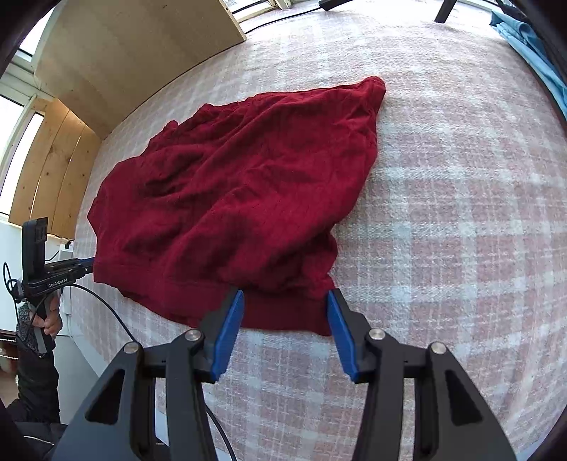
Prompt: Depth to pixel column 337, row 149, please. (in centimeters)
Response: I'd estimate 13.6 cm.

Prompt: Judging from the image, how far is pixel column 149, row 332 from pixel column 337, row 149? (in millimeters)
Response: Close to 259 mm.

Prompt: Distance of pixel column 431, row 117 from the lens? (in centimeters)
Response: About 12.5 cm.

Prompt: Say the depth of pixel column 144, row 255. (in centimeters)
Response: It's roughly 19.2 cm from the lens.

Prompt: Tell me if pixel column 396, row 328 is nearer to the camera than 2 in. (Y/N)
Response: N.

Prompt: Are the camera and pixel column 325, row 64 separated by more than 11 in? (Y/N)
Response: N.

